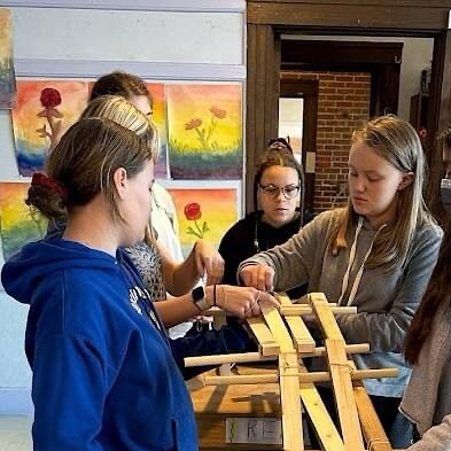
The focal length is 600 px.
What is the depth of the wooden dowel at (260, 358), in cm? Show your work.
Edge pixels: (184, 363), (369, 348)
Real size ≈ 39.2 cm
Size in pixels = √((369 − 184)² + (363 − 348)²) = 186 px
Distance from the camera = focal length × real size ÷ size in pixels = 600 × 39.2 ÷ 186 = 126.5 cm
